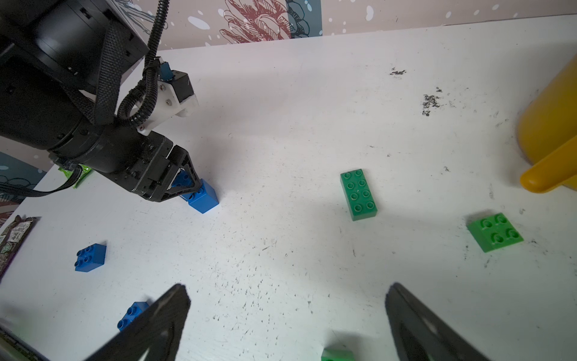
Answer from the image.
(1) If the robot visits the green oblong studded brick at [355, 186] first and then the small blue brick at [91, 254], which way does it travel between them, left or right?
Solution: left
(2) To set a block down between the green oblong studded brick at [355, 186] and the small blue brick at [91, 254] in the image, which side of the small blue brick at [91, 254] should it go on, right or left?
Solution: right
